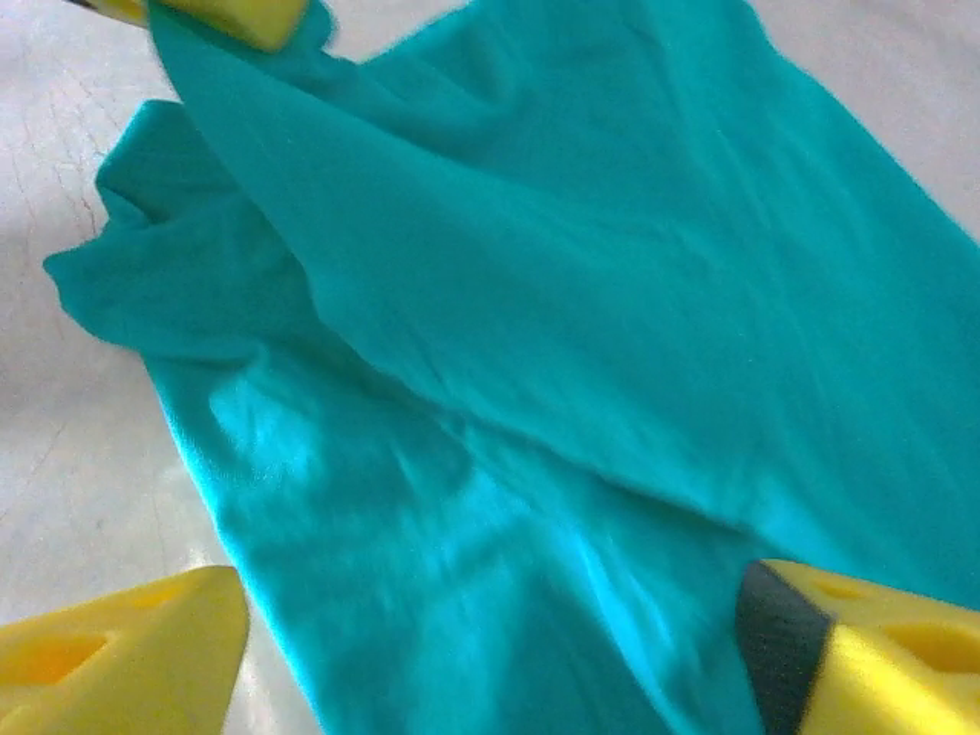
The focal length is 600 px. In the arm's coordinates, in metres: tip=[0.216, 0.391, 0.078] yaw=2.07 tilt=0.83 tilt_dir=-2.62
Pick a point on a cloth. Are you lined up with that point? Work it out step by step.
Cloth: pixel (553, 437)
Spot straight below the gripper: (497, 599)
Error right in the image ≈ 0.014 m
Error up in the image ≈ 0.037 m
Image right, in the arm's axes = (cos(yaw), sin(yaw)) = (cos(2.07), sin(2.07)) = (-0.479, 0.878)
Image up, in the arm's axes = (-sin(yaw), cos(yaw)) = (-0.878, -0.479)
Move = error right · image right + error up · image up = 0.014 · (-0.479, 0.878) + 0.037 · (-0.878, -0.479) = (-0.039, -0.005) m
Target = tip + move = (0.216, 0.391) + (-0.039, -0.005) = (0.177, 0.386) m
Length of the move = √((-0.039)² + (-0.005)²) = 0.039 m
Lined up (within 0.02 m)? 0.039 ≥ 0.02, so no
